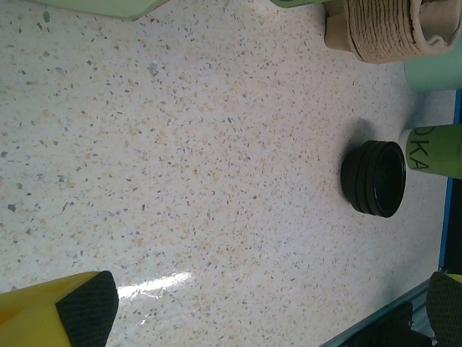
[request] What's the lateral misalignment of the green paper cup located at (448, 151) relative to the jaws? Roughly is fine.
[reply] That's 9 inches to the right.
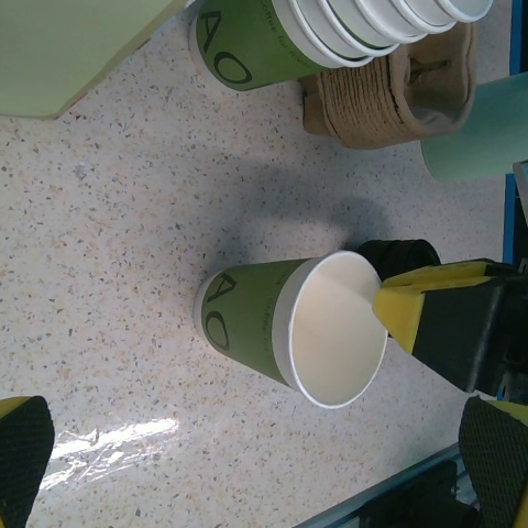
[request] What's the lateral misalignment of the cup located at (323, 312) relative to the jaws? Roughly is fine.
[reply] That's 2 inches to the right.
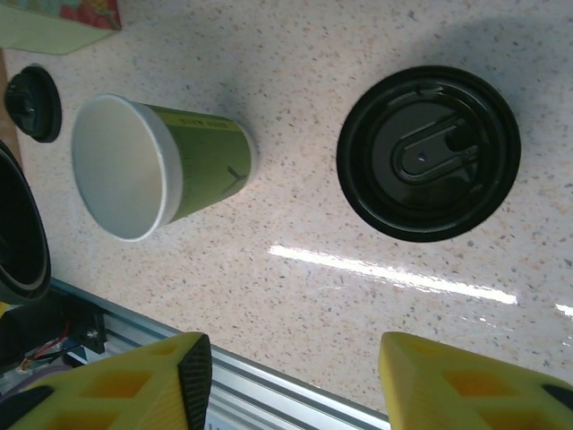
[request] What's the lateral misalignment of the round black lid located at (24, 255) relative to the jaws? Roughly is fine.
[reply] That's 5 inches to the left.
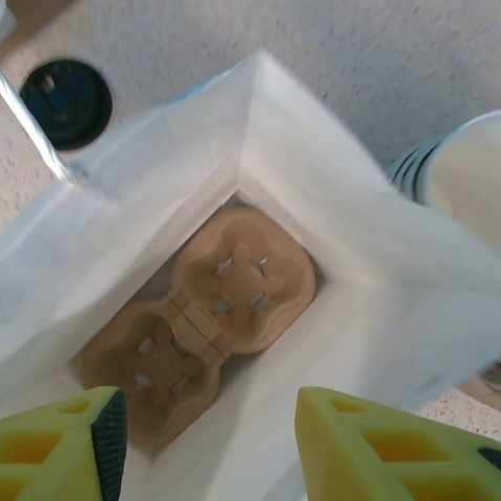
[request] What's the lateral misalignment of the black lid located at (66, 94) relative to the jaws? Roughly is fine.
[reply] That's 5 inches to the left.
